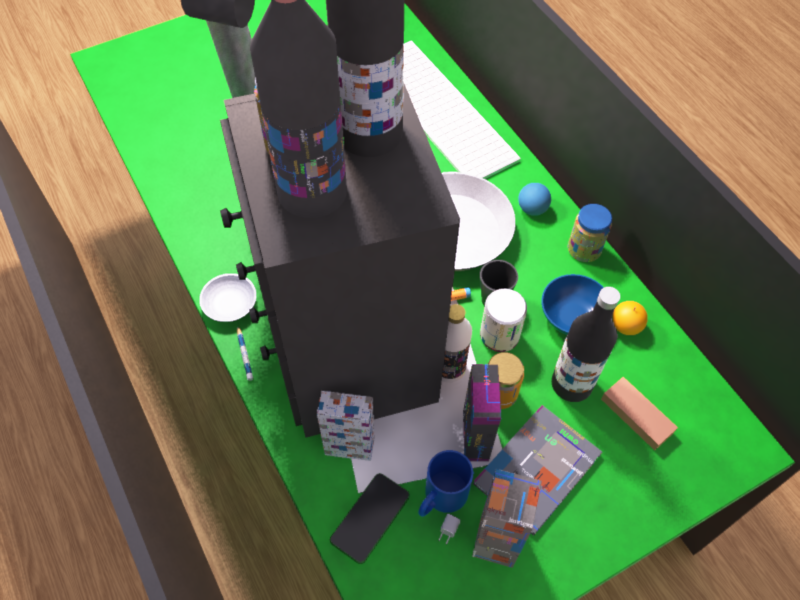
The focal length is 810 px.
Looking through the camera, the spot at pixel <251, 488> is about 2.02 meters away.
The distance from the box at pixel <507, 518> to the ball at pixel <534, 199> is 0.72 meters.
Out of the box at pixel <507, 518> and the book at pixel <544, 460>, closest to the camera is the box.
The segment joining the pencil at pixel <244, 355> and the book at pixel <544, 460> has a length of 0.57 meters.
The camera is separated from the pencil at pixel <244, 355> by 1.49 meters.
